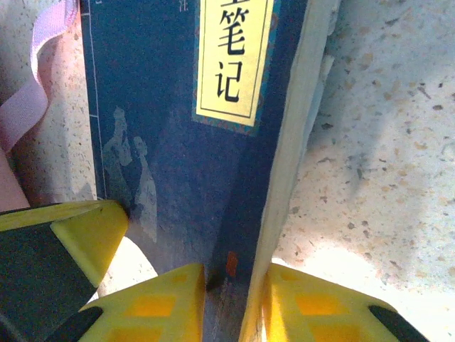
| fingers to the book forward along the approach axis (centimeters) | 2.8 |
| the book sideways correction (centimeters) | 1.1 to the left |
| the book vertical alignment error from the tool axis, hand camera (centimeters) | 5.7 up |
